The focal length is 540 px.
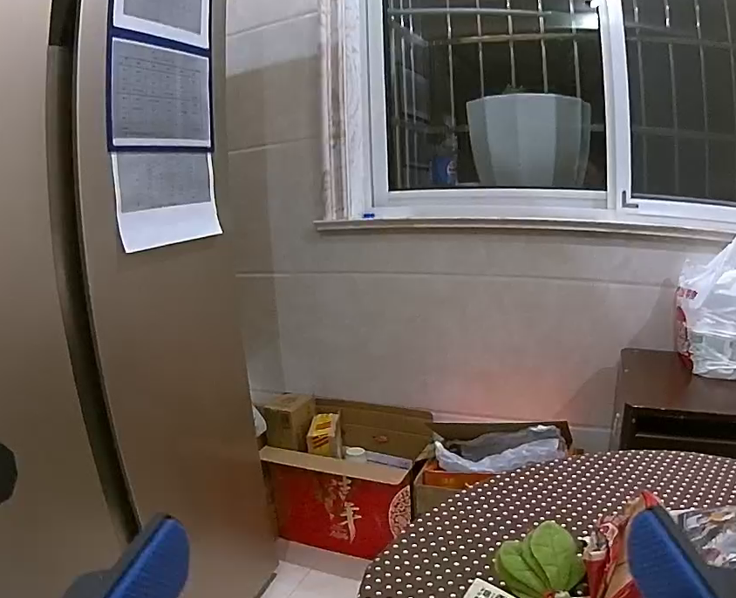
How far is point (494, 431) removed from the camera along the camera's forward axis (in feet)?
4.087

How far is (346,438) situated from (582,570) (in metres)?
1.302

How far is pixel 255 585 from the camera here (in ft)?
4.096

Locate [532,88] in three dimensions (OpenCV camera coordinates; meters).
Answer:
(0.454, -0.612, 1.400)

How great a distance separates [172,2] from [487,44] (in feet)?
2.935

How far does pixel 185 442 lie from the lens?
1042 millimetres

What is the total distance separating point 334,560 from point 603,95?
153.4cm

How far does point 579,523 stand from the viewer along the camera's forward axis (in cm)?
44.7

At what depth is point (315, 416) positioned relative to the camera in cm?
155.3

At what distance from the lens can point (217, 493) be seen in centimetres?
113.3

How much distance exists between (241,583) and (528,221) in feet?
3.827

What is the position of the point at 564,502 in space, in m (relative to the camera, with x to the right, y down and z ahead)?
(0.198, 0.203, 0.488)

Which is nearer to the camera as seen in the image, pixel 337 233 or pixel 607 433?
pixel 607 433

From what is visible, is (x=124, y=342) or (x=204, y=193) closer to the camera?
(x=124, y=342)

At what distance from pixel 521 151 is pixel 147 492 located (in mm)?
1293

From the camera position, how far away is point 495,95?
145.6cm

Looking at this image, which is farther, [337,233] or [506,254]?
[337,233]

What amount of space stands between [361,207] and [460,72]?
0.503 metres

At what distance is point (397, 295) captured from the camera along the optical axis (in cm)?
148.0

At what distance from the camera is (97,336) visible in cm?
82.9

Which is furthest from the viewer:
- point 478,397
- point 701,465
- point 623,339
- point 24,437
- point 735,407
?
point 478,397

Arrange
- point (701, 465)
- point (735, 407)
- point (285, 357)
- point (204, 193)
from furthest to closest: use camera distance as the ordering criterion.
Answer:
point (285, 357) → point (204, 193) → point (735, 407) → point (701, 465)

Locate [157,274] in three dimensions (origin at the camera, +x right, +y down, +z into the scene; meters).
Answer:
(-0.400, -0.055, 0.966)
